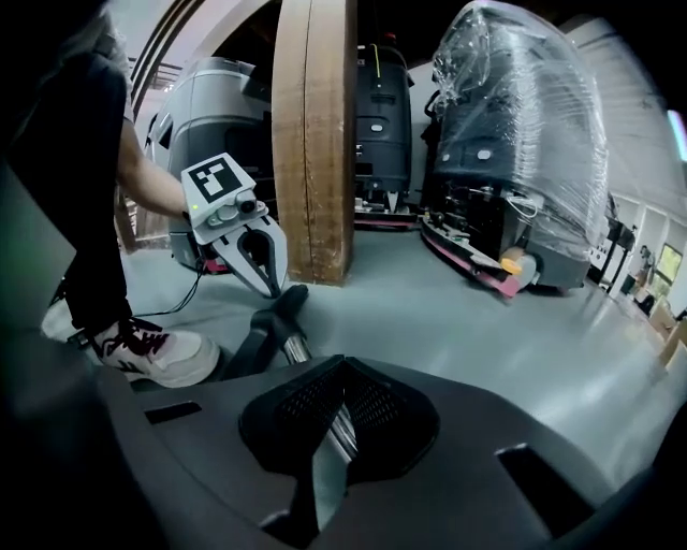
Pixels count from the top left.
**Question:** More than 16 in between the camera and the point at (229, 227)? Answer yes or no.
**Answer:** no

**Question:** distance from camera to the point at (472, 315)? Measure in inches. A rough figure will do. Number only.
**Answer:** 13

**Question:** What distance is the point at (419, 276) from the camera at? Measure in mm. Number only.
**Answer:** 469

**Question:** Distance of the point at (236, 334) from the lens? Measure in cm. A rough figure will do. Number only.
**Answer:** 28

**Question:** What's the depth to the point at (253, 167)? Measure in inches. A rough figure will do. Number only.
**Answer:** 16

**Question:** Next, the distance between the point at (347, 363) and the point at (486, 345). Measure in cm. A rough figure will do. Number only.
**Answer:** 32

